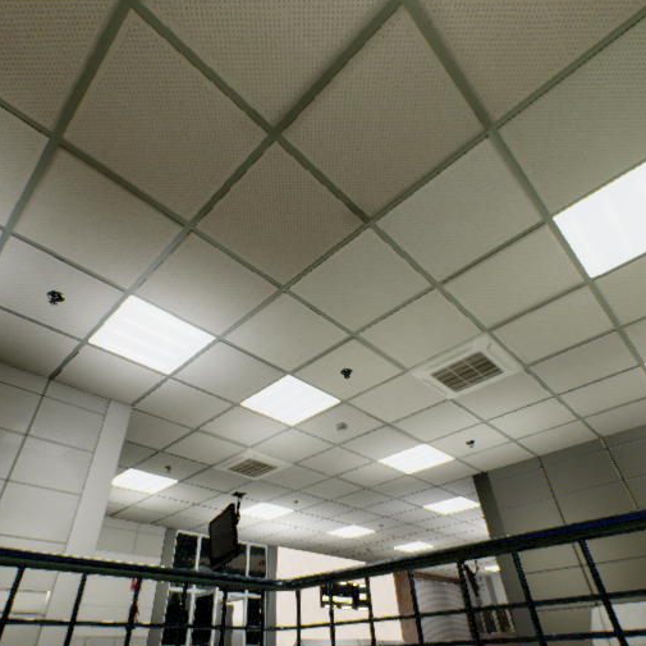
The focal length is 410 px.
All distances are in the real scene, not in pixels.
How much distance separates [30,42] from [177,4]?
2.81 ft

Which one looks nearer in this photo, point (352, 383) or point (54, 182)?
point (54, 182)

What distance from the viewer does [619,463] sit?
21.2 ft

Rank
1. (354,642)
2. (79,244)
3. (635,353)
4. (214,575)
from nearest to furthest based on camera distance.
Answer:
(214,575) < (79,244) < (635,353) < (354,642)

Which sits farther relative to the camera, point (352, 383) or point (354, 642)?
point (354, 642)

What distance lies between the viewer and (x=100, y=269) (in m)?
3.45

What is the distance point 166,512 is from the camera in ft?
29.0

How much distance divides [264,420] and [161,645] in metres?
6.79

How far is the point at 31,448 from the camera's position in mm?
4188

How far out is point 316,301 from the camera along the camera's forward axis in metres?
3.92

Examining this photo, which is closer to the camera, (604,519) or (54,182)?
(604,519)

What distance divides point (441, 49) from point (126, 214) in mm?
2379

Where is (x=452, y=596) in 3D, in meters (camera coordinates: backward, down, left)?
(-16.92, 11.36, -5.31)

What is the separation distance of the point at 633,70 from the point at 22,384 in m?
5.97

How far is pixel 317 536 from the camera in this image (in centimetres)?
1111

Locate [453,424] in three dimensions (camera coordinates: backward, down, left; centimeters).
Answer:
(-612, 150, -191)

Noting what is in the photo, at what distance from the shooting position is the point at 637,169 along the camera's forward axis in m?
3.09

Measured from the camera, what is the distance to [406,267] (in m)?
3.67

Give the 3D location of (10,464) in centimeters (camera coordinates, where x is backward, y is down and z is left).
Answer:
(-398, 146, 320)

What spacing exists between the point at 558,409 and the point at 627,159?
3.95m

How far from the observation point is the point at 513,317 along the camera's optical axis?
432cm

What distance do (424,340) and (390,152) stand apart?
223 centimetres

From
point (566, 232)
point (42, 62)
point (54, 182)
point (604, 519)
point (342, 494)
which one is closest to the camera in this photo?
point (604, 519)
